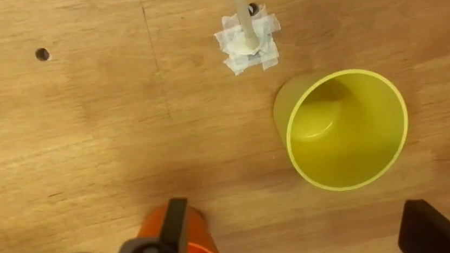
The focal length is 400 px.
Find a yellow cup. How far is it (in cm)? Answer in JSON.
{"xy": [340, 109], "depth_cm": 31.8}
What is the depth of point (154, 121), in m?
0.319
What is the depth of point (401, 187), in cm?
35.9
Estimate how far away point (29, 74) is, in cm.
29.8
